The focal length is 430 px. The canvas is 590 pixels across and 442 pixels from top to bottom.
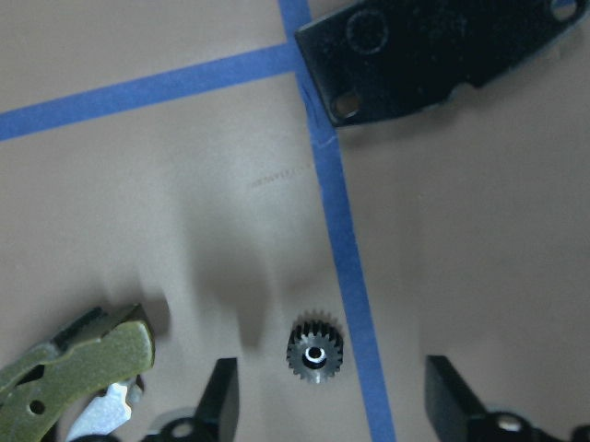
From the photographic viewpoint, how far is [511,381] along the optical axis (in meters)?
0.170

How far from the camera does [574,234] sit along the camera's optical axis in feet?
0.517

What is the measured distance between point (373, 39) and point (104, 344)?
0.143 metres

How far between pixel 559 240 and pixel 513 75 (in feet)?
0.206

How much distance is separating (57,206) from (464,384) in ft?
0.522

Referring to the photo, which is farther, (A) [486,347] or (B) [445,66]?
(A) [486,347]

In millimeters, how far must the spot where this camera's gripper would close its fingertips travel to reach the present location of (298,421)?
35

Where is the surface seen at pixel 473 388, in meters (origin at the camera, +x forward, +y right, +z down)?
(0.172, 0.071, 0.067)

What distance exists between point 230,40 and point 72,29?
0.058 meters

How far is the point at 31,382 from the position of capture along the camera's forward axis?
0.161 metres

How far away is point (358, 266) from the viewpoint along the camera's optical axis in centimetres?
16.5

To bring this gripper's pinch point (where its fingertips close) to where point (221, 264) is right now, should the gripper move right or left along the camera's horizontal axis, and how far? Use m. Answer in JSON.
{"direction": "left", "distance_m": 0.042}

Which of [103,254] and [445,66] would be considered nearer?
[445,66]

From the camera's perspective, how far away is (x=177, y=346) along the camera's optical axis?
176 millimetres

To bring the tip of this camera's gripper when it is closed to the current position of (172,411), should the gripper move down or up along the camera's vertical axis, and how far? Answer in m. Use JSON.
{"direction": "down", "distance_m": 0.023}

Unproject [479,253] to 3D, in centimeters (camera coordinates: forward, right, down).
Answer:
(16.1, 6.9, 1.2)

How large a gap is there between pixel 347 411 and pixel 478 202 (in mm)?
100

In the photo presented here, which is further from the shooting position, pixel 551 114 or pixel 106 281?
pixel 106 281

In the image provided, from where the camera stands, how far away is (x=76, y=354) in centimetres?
15.7

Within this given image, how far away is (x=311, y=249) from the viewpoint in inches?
6.48

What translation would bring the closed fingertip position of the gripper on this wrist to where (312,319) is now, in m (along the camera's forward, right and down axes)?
(0.010, -0.007, -0.019)

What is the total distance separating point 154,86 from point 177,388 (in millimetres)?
122

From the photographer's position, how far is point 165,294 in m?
0.172

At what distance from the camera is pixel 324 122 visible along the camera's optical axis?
15.5cm

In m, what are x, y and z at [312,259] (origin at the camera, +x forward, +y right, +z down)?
(0.165, 0.006, 0.014)
